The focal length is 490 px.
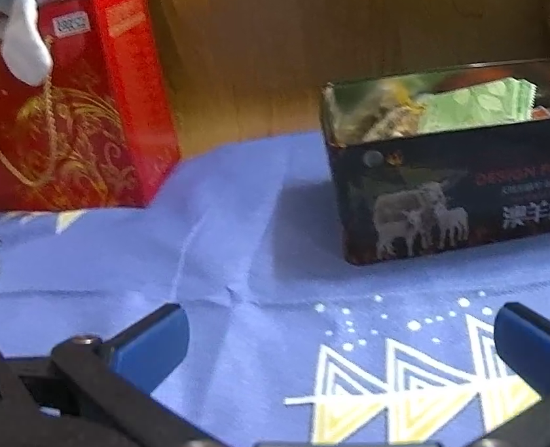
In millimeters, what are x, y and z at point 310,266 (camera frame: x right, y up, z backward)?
(21, -27, -301)

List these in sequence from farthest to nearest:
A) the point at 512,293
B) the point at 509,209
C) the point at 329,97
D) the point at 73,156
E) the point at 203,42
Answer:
the point at 203,42
the point at 73,156
the point at 329,97
the point at 509,209
the point at 512,293

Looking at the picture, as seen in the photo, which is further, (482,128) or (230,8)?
(230,8)

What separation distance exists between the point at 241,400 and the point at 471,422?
10.9cm

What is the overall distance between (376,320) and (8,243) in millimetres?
336

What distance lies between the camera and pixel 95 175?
41.0 centimetres

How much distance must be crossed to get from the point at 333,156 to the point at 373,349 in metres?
0.104

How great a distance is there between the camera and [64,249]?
37.2cm

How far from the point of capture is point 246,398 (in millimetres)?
230

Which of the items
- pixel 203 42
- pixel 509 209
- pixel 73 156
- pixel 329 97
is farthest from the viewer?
pixel 203 42

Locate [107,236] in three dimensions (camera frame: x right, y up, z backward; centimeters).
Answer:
(-13.5, -1.2, -37.3)

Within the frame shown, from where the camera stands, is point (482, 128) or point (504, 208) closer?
point (482, 128)

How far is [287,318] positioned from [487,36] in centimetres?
33.0

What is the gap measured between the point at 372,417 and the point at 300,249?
134 mm

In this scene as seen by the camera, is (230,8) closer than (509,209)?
No

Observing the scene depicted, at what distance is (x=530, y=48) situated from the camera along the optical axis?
403mm

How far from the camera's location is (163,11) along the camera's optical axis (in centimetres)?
43.6

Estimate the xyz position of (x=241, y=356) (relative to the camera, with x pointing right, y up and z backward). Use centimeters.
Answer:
(-1.9, -7.0, -25.2)

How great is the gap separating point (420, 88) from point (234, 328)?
22.7 cm

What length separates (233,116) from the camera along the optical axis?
0.490 meters

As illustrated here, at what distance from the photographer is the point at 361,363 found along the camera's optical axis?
23.3 centimetres

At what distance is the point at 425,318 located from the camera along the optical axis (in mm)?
244

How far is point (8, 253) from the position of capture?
15.34 inches
